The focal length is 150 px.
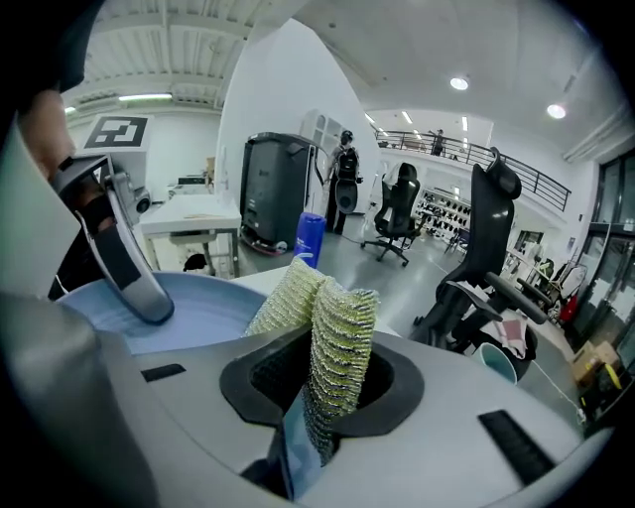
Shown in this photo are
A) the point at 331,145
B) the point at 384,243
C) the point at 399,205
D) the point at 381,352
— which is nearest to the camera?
the point at 381,352

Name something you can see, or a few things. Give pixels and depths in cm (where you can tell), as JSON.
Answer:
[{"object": "scrubber", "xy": [331, 331], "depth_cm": 7.9}, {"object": "plate", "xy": [192, 311]}]

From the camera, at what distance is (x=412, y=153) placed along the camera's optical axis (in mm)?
4085

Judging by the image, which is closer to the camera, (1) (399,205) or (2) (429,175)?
(1) (399,205)

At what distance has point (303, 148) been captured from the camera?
104.8 cm

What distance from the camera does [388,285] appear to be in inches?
53.89

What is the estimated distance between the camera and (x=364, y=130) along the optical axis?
9.445 ft

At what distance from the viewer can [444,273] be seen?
1894 mm

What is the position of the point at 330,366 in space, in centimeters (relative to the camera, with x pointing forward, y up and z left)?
(7.3, -6.4, -0.3)

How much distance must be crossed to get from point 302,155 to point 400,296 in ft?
4.84

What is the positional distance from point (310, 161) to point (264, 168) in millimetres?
386

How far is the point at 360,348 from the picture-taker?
0.235 ft

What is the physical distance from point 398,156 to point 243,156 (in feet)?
17.29

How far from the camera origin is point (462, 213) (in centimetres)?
358.1

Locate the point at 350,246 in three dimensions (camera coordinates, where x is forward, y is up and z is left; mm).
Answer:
(1932, 87, -335)

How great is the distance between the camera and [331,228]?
2275 millimetres

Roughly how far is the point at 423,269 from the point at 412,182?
116.6 centimetres

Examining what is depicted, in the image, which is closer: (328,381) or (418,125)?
(328,381)
